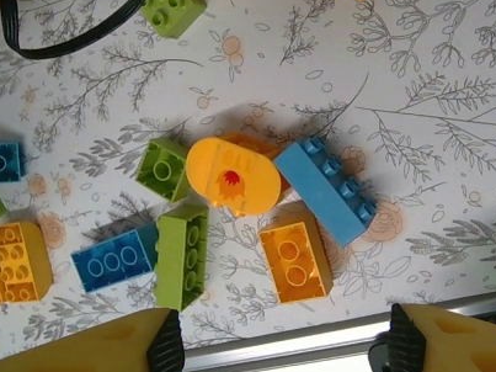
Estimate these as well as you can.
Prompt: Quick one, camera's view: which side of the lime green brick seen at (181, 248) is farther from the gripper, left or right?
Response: left

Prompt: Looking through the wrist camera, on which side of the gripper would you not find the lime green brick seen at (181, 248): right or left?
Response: right

